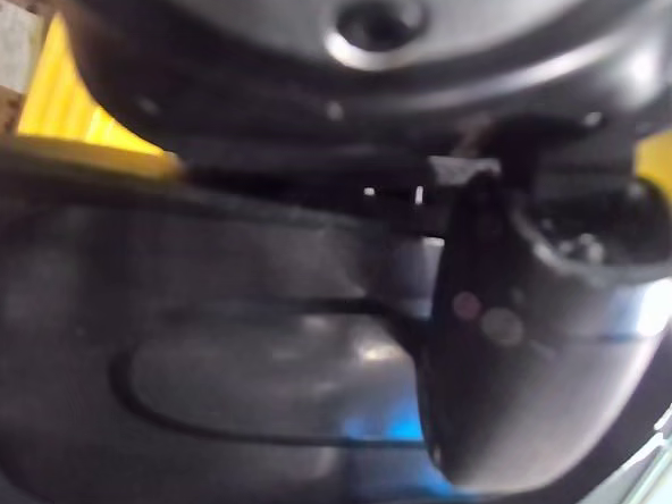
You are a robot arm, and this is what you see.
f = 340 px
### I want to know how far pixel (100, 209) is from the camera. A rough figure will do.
7 centimetres

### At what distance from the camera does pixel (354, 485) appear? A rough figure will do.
10 centimetres

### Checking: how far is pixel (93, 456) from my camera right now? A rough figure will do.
8 centimetres

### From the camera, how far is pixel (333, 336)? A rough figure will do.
9 centimetres

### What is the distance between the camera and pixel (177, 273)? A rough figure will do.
8 centimetres

